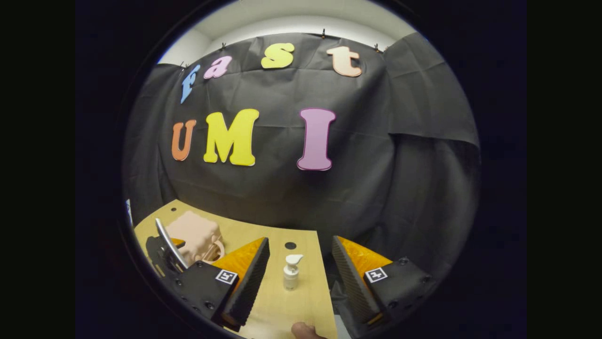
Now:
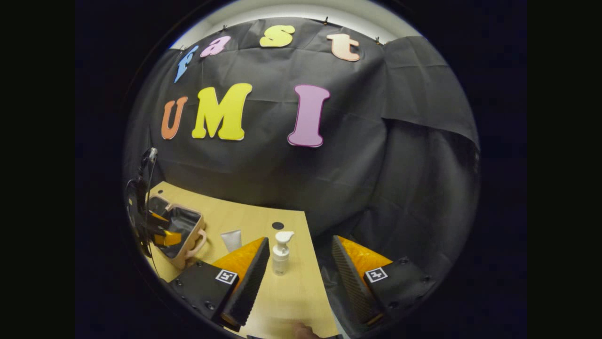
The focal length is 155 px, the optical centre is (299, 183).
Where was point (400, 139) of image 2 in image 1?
[408, 153]
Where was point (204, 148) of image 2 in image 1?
[216, 172]
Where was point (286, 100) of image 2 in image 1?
[293, 125]
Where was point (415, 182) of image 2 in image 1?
[423, 198]
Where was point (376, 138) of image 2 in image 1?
[385, 155]
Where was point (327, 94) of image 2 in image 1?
[333, 116]
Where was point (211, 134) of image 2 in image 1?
[223, 160]
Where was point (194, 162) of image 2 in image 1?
[209, 185]
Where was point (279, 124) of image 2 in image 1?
[287, 149]
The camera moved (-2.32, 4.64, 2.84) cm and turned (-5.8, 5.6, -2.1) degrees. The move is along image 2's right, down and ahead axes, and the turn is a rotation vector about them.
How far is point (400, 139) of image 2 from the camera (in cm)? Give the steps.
In image 1: (408, 153)
Lens distortion: too large to triangulate
Depth: about 67.0 cm
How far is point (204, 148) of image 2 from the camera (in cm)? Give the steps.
In image 1: (216, 172)
Lens distortion: too large to triangulate
Depth: about 67.3 cm
